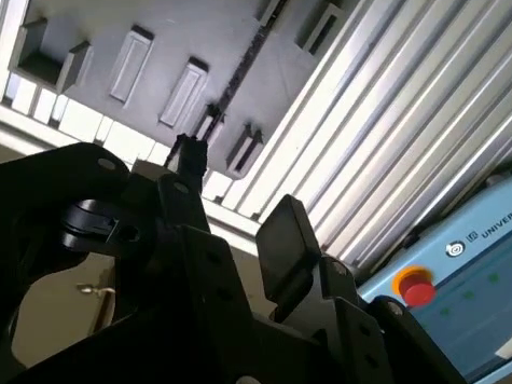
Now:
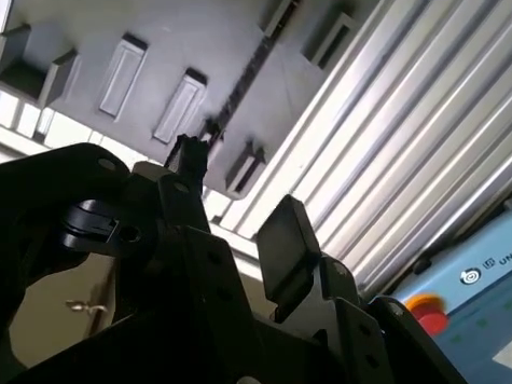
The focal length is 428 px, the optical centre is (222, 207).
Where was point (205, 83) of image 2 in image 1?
[206, 70]
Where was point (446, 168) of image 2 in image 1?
[432, 148]
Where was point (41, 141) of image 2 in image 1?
[56, 127]
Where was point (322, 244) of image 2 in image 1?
[318, 222]
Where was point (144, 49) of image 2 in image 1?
[151, 39]
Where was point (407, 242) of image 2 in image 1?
[398, 219]
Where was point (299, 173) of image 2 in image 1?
[295, 153]
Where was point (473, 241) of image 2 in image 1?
[457, 215]
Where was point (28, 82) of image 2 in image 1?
[45, 71]
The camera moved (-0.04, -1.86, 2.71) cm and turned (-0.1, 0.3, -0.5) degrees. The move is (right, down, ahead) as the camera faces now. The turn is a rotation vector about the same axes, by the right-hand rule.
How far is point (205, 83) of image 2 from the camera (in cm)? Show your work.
Match in image 1: (206, 70)
Lens distortion: small
With the camera's turn undone = (206, 70) rotated by (0.1, -0.3, 0.5) degrees = (205, 69)
Parallax in y = 69 - 83 = -14 px
Pixels from centre = 69 - 207 = -138 px
Depth = (focal length * move down - pixels from centre * move ahead) / parallax = (428 * (-1.86) - (-138) * 2.71) / (-14) = (-796.08 - (-373.98)) / (-14) = -422.1 / (-14) = 30.2 cm
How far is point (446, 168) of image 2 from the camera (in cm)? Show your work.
Match in image 1: (432, 148)
Lens distortion: small
With the camera's turn undone = (432, 148) rotated by (0.1, -0.3, 0.5) degrees = (430, 149)
Parallax in y = 149 - 168 = -19 px
Pixels from centre = 149 - 207 = -58 px
Depth = (focal length * move down - pixels from centre * move ahead) / parallax = (428 * (-1.86) - (-58) * 2.71) / (-19) = (-796.08 - (-157.18)) / (-19) = -638.9 / (-19) = 33.6 cm
